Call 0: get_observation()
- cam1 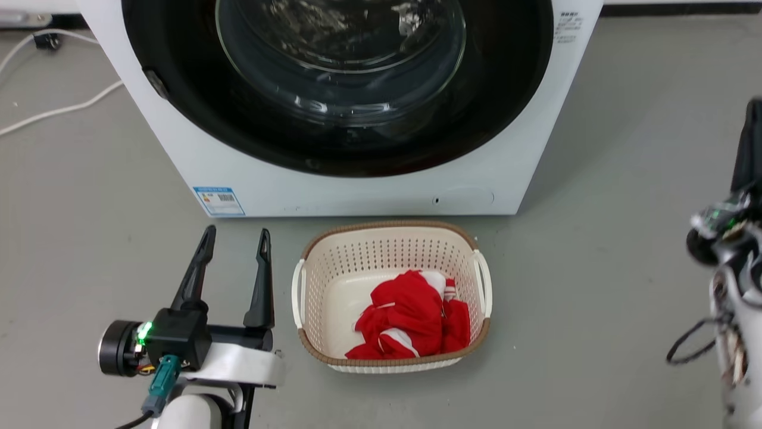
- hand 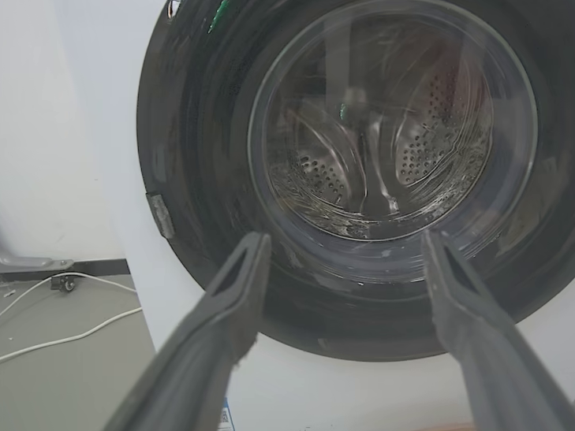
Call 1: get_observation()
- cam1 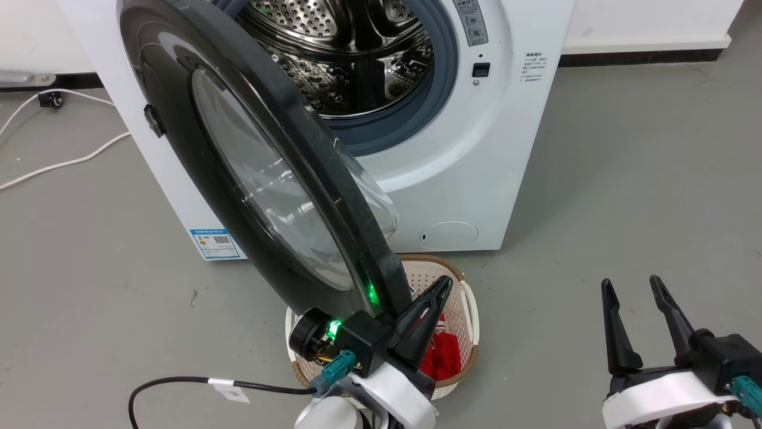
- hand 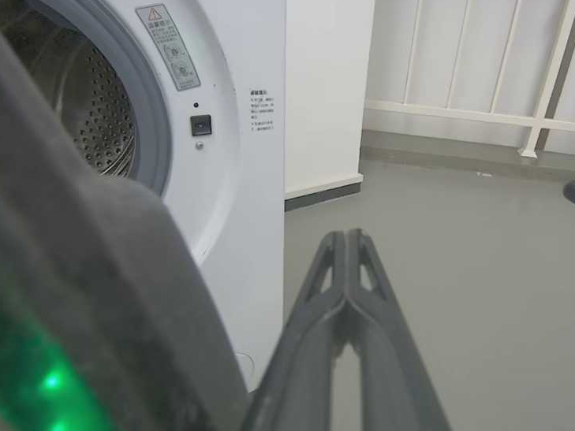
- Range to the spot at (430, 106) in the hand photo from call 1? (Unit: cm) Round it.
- About 181 centimetres.
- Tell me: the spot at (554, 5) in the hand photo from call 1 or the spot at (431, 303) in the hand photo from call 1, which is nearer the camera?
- The spot at (431, 303) in the hand photo from call 1.
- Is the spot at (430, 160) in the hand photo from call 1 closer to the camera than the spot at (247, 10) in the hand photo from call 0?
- No.
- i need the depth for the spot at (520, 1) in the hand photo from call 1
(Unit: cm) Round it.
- About 146 centimetres.
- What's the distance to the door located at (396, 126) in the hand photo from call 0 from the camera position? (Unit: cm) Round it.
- About 42 centimetres.
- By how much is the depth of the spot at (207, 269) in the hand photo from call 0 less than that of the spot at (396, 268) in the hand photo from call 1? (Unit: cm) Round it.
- 56 centimetres.
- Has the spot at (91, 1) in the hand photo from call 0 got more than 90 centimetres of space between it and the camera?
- No.
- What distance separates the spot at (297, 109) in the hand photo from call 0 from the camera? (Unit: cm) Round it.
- About 41 centimetres.
